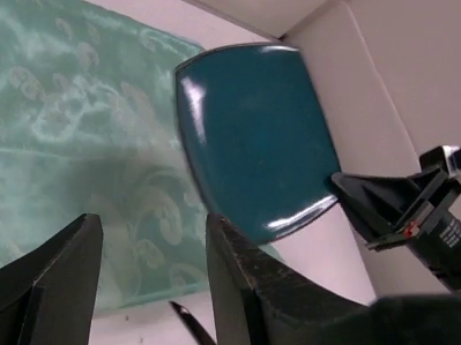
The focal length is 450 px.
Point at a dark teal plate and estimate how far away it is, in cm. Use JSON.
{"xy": [259, 148], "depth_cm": 41.9}
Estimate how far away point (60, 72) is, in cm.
49.0
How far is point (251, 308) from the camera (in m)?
0.073
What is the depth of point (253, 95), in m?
0.426
